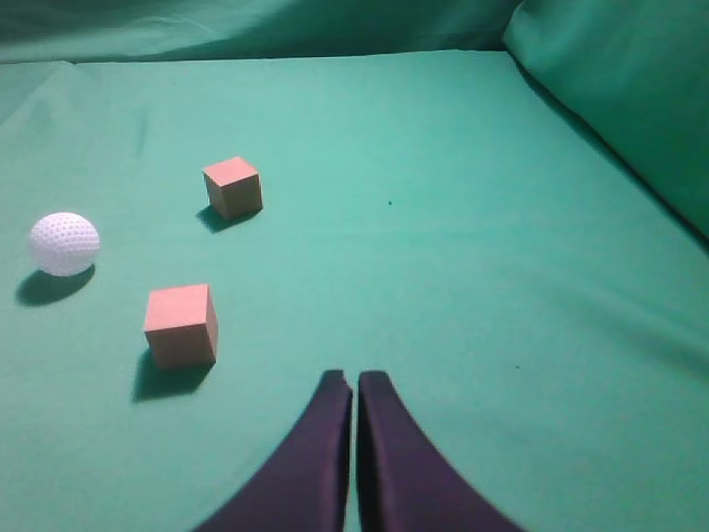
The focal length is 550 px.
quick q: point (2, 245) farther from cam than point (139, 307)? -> Yes.
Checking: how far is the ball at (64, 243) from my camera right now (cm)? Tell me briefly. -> Roughly 30.9 cm from the viewpoint.
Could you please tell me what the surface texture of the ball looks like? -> Dimpled, like a golf ball
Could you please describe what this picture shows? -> Two reddish-pink blocks and a white ball rest on a green surface, with the dark jaws of a gripper visible at the bottom edge.
